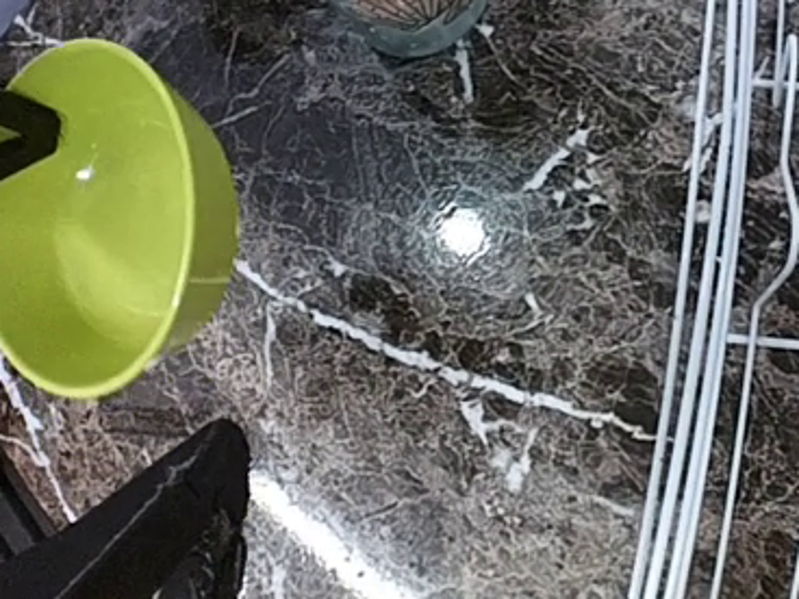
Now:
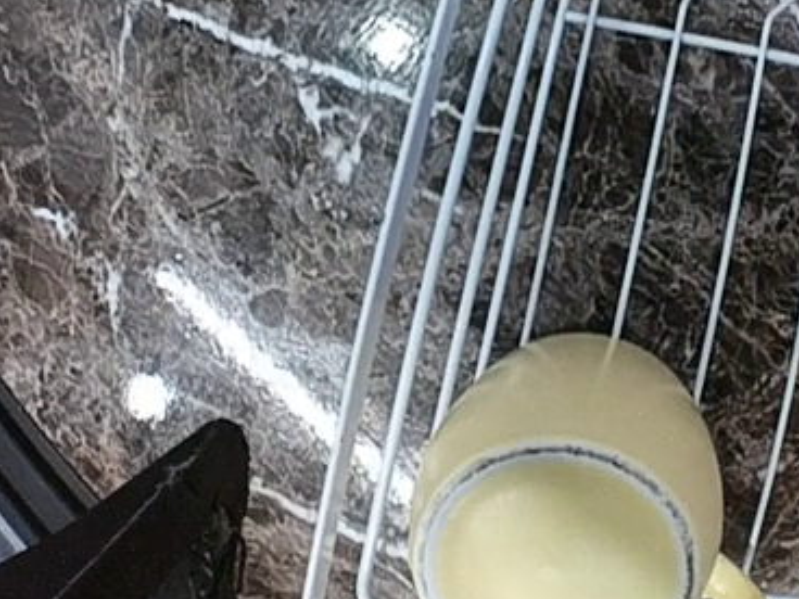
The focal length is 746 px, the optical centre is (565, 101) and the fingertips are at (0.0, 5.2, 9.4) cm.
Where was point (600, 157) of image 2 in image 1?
[759, 455]
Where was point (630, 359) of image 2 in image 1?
out of view
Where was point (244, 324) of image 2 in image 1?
out of view
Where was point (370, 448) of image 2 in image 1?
out of view
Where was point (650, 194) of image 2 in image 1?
out of view
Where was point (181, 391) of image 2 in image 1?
out of view
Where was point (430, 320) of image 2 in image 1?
out of view
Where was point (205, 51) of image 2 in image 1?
[358, 360]
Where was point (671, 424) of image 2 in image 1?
out of view
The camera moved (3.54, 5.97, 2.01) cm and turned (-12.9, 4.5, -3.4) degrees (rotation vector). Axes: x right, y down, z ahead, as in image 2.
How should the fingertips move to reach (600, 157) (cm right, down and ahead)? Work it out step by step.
Match in image 1: (759, 455)
Lens distortion: too large to triangulate
Depth ≈ 27.5 cm
Right of the camera = (x - centre x) · depth / focal length = (600 - 565) · 27.5 / 746 = 1.3 cm
Down from the camera = (y - centre y) · depth / focal length = (157 - 101) · 27.5 / 746 = 2.1 cm
Offset = (right, down, depth) - fingertips = (1.3, 2.1, 27.5) - (0.0, 5.2, 9.4) = (1.3, -3.1, 18.1) cm
Between the fingers? no
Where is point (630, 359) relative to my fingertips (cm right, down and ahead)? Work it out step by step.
Match in image 1: out of view, so can't triangulate
Depth ≈ 21.3 cm
Right of the camera ≈ 1.9 cm
Down from the camera ≈ 7.7 cm
Offset = (right, down, depth) - fingertips = (1.9, 7.7, 21.3) - (0.0, 5.2, 9.4) = (1.9, 2.5, 11.9) cm
Between the fingers? no
